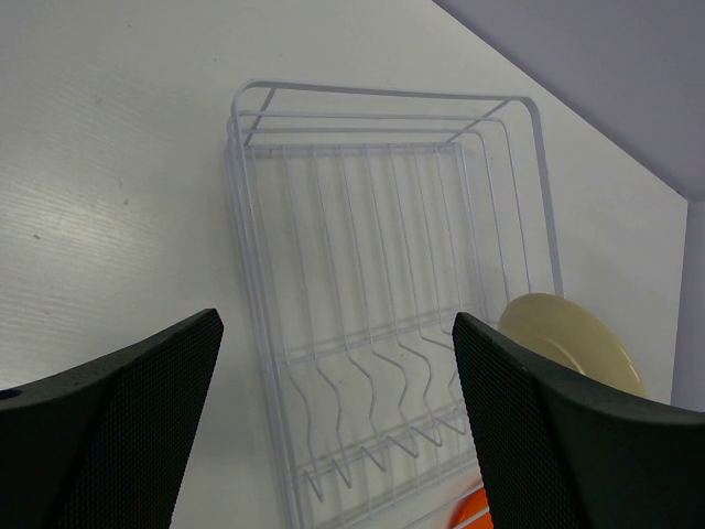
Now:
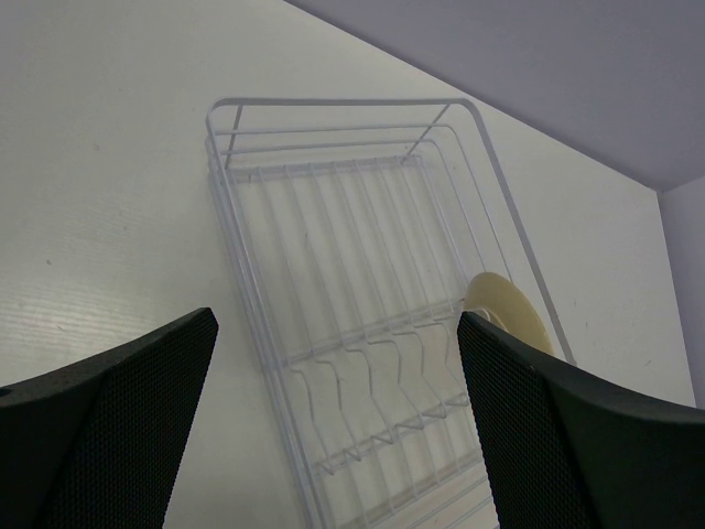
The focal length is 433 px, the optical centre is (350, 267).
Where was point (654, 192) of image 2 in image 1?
[686, 201]
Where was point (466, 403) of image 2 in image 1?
[461, 410]
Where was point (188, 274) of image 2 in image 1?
[192, 261]
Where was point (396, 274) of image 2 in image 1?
[411, 275]
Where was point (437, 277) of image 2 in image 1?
[453, 280]
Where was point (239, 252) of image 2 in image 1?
[250, 240]
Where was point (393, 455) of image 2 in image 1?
[379, 459]
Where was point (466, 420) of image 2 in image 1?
[455, 428]
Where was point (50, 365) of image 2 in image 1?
[34, 353]
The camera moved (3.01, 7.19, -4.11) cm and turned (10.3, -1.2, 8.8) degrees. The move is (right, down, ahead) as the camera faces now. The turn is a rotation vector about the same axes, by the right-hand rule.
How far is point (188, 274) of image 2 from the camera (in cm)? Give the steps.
In image 1: (192, 261)
Lens distortion: small
Corrected for the turn = (192, 261) rotated by (-10.3, 1.2, -8.8) degrees = (206, 363)
Disparity in y = 363 - 274 = 89 px
Pixels from centre = 363 - 267 = 96 px
Depth = (focal length * move down - pixels from centre * move ahead) / disparity = (433 * 7.19 - 96 * (-4.11)) / 89 = (3113.27 - (-394.56)) / 89 = 3507.83 / 89 = 39.4 cm
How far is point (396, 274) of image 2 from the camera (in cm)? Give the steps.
In image 1: (411, 275)
Lens distortion: small
Corrected for the turn = (411, 275) rotated by (-10.3, 1.2, -8.8) degrees = (428, 343)
Disparity in y = 343 - 274 = 69 px
Pixels from centre = 343 - 267 = 76 px
Depth = (focal length * move down - pixels from centre * move ahead) / disparity = (433 * 7.19 - 76 * (-4.11)) / 69 = (3113.27 - (-312.36)) / 69 = 3425.63 / 69 = 49.6 cm
